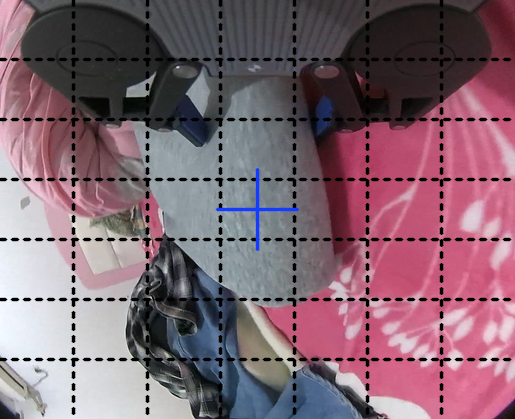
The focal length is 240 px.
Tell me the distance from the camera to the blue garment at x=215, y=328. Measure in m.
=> It's 0.299 metres away.
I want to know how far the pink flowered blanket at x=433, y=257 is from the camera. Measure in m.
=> Its depth is about 0.100 metres.
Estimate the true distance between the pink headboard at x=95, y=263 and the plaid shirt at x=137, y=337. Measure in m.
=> Estimated: 1.097 metres.
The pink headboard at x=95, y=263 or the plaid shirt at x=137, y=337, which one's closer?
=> That would be the plaid shirt.
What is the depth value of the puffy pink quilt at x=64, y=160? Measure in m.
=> Roughly 0.270 metres from the viewpoint.
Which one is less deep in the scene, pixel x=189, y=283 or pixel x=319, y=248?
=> Should be pixel x=319, y=248.
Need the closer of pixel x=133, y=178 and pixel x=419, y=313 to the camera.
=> That's pixel x=419, y=313.
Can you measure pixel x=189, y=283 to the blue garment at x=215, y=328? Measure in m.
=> Around 0.091 metres.
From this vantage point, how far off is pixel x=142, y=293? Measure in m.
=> It's 0.440 metres away.
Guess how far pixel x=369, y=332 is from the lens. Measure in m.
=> 0.153 metres or so.
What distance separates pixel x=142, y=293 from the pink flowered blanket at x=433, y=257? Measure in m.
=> It's about 0.506 metres.
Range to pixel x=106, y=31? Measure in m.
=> Around 0.037 metres.
